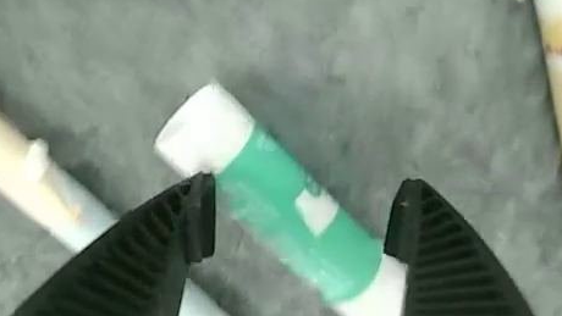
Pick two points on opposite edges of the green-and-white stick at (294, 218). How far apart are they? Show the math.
Real size: about 2.0 cm
Edge pixels: (268, 249), (322, 188)
Apparent size = sqrt((322 - 268)^2 + (249 - 188)^2) = 81 px
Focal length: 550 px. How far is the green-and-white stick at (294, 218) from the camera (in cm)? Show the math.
Distance from the camera = focal length * real size / apparent size = 550 * 2.0 / 81 = 13.6 cm
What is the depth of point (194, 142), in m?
0.12
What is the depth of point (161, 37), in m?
0.13
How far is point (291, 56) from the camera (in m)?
0.13
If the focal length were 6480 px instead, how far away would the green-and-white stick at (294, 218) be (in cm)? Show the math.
Distance from the camera = focal length * real size / apparent size = 6480 * 2.0 / 81 = 160.0 cm
